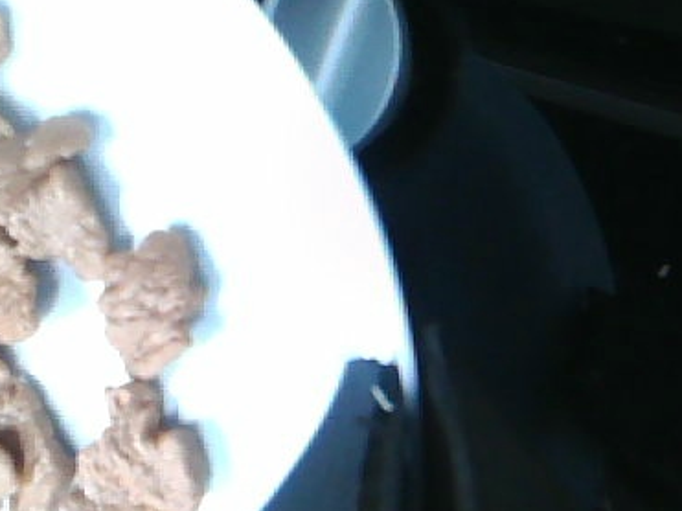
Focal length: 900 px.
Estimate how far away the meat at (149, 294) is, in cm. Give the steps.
True size ≈ 1.8 cm
Endpoints: (128, 251), (179, 353)
Size in pixels = √((179 − 128)² + (353 − 251)²) = 114 px
Distance = focal length × true size ÷ size in pixels = 900 × 1.8 ÷ 114 = 14.2 cm
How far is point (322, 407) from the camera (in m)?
0.124
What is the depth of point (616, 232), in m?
0.156
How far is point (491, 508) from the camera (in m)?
0.074
